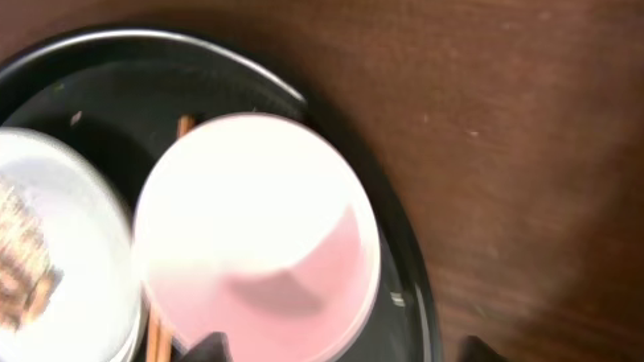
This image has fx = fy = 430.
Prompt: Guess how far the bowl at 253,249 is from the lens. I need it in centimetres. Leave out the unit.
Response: 24.3

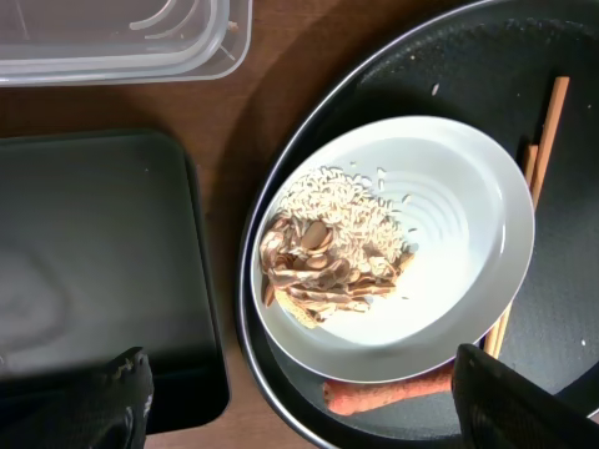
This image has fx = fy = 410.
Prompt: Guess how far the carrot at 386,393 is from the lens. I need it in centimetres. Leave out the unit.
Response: 29.1

